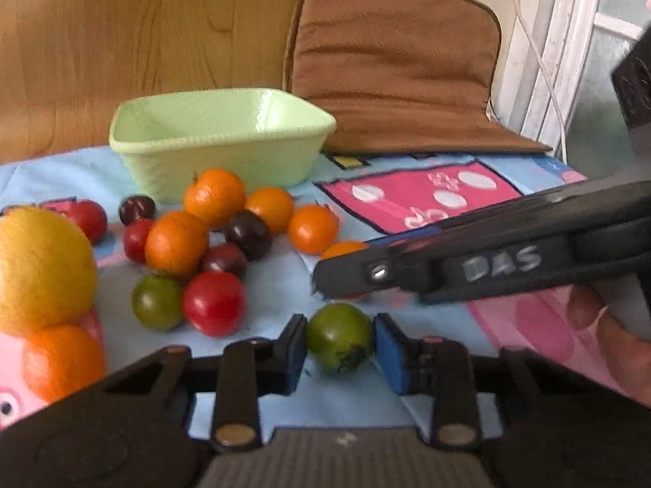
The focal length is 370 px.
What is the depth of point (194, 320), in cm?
15.1
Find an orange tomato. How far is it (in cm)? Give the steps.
Position in the image: (312, 229)
Edge pixels: (305, 253), (320, 206)
Size in pixels = √((320 − 305)² + (253 − 206)²) = 49 px
Real size ≈ 3.0 cm
Distance from the camera = focal length × real size / size in pixels = 370 × 3.0 / 49 = 22.7 cm
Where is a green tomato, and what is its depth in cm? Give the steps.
Position in the image: (337, 331)
Edge pixels: (316, 359), (364, 314)
Size in pixels = √((364 − 316)² + (359 − 314)²) = 66 px
Real size ≈ 2.6 cm
Distance from the camera = focal length × real size / size in pixels = 370 × 2.6 / 66 = 14.6 cm
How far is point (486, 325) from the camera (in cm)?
19.2
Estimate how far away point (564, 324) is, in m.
0.20
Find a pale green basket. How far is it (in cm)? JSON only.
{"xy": [267, 136], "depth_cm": 24.2}
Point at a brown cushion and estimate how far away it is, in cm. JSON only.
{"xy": [393, 52], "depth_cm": 48.1}
